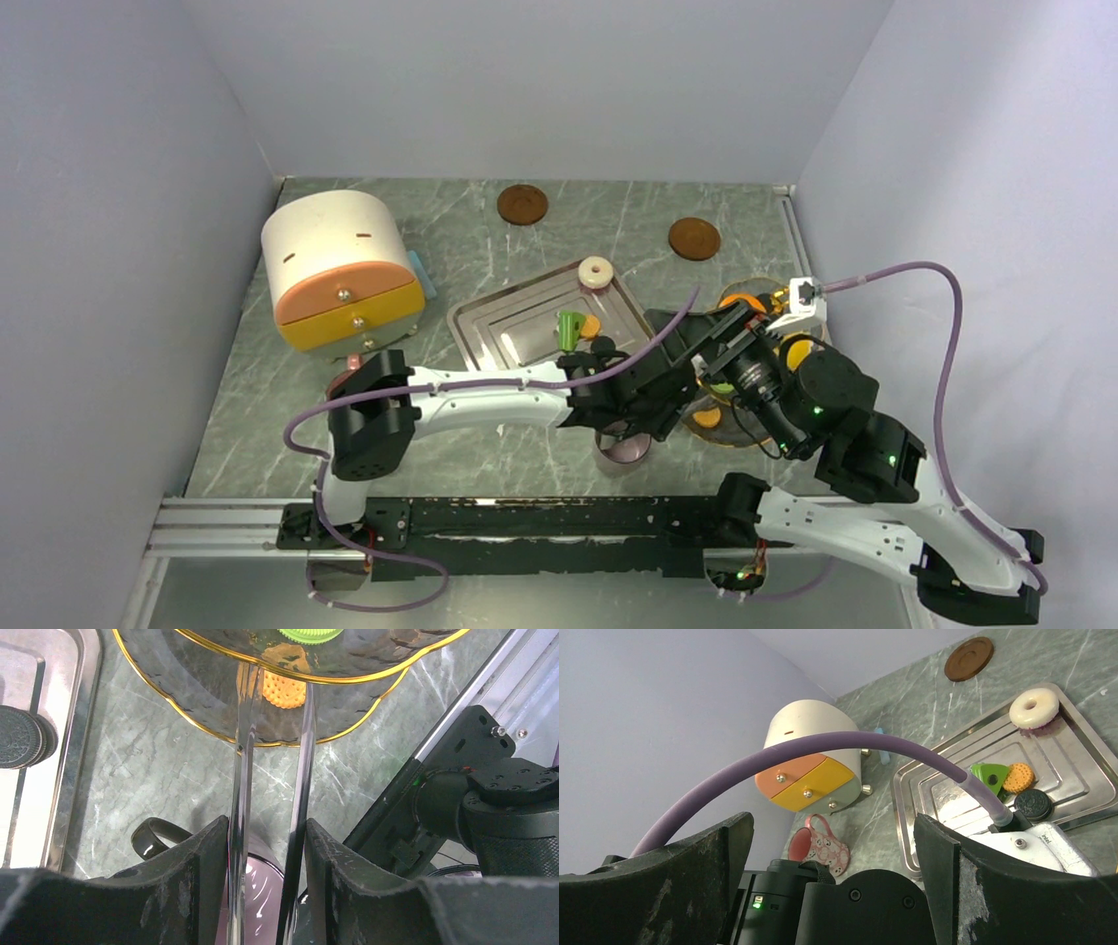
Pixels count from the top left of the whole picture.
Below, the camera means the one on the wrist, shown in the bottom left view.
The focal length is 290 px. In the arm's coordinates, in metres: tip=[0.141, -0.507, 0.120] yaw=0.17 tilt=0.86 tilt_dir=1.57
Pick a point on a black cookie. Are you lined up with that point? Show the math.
Black cookie: at (16, 738)
Where the gripper would land if lowered straight down: (249, 802)
Gap right in the image ≈ -0.172 m
Gap up in the image ≈ 0.050 m
Image right, in the arm's axes = (cos(yaw), sin(yaw)) = (cos(0.17), sin(0.17)) = (0.986, 0.169)
Image up, in the arm's axes = (-sin(yaw), cos(yaw)) = (-0.169, 0.986)
Move = gap right × image right + gap up × image up = -0.172 × (0.986, 0.169) + 0.050 × (-0.169, 0.986) = (-0.178, 0.020) m
Target = tip + move = (0.141, -0.507) + (-0.178, 0.020) = (-0.037, -0.487) m
Distance to move = √((-0.178)² + 0.020²) = 0.179 m
Lined up (within 0.02 m)? 0.179 ≥ 0.02, so no
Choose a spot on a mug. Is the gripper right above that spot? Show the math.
Mug: at (260, 889)
Where the gripper would land if lowered straight down: (249, 802)
Gap right in the image ≈ 0.001 m
Gap up in the image ≈ -0.048 m
Image right, in the arm's axes = (cos(yaw), sin(yaw)) = (cos(0.17), sin(0.17)) = (0.986, 0.169)
Image up, in the arm's axes = (-sin(yaw), cos(yaw)) = (-0.169, 0.986)
Move = gap right × image right + gap up × image up = 0.001 × (0.986, 0.169) + (-0.048) × (-0.169, 0.986) = (0.009, -0.047) m
Target = tip + move = (0.141, -0.507) + (0.009, -0.047) = (0.150, -0.554) m
Distance to move = √(0.009² + (-0.047)²) = 0.048 m
Lined up (within 0.02 m)? 0.048 ≥ 0.02, so no
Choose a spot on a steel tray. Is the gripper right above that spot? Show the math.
Steel tray: at (62, 728)
Where the gripper would land if lowered straight down: (249, 802)
Gap right in the image ≈ -0.147 m
Gap up in the image ≈ 0.060 m
Image right, in the arm's axes = (cos(yaw), sin(yaw)) = (cos(0.17), sin(0.17)) = (0.986, 0.169)
Image up, in the arm's axes = (-sin(yaw), cos(yaw)) = (-0.169, 0.986)
Move = gap right × image right + gap up × image up = -0.147 × (0.986, 0.169) + 0.060 × (-0.169, 0.986) = (-0.155, 0.034) m
Target = tip + move = (0.141, -0.507) + (-0.155, 0.034) = (-0.014, -0.473) m
Distance to move = √((-0.155)² + 0.034²) = 0.159 m
Lined up (within 0.02 m)? 0.159 ≥ 0.02, so no
